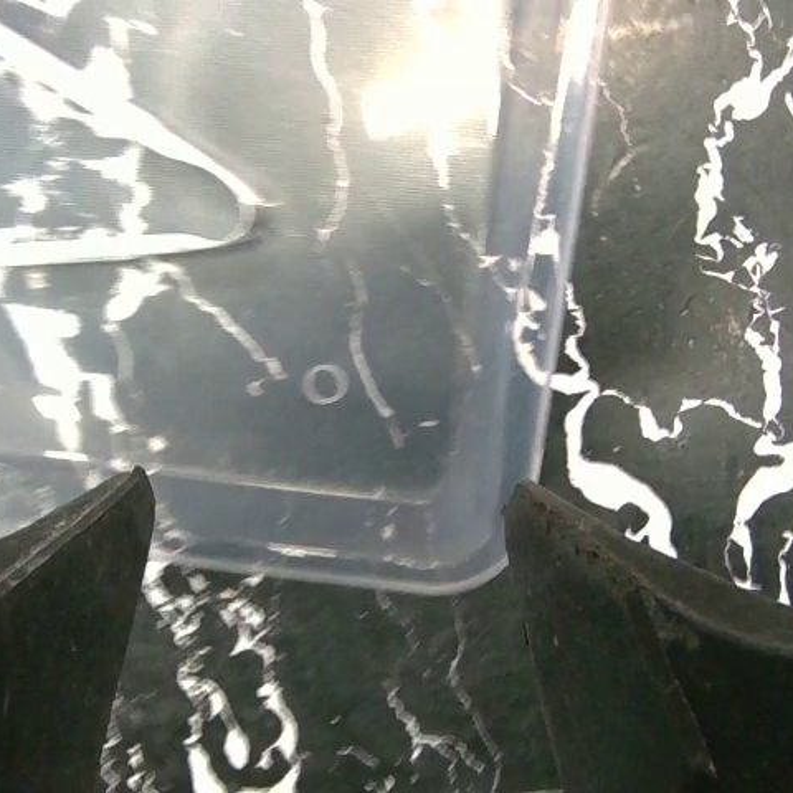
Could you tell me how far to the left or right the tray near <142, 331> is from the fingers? 52 millimetres to the left
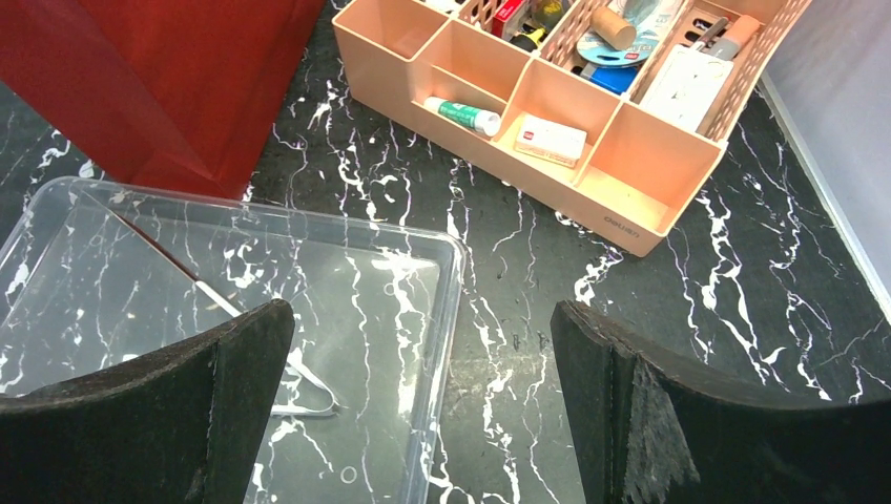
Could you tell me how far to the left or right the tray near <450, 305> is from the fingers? 14 millimetres to the right
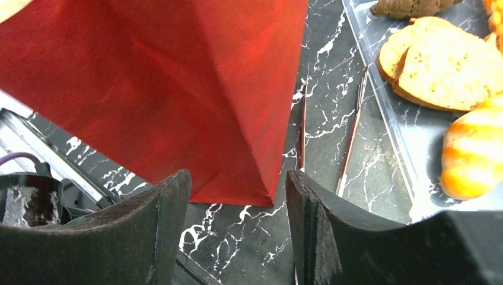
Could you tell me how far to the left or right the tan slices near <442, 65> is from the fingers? 222 millimetres to the right
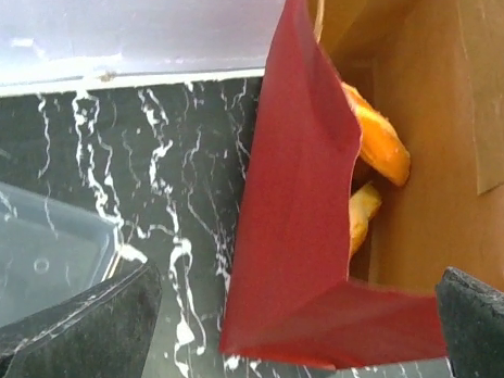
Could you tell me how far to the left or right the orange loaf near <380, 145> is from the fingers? 62 millimetres to the right
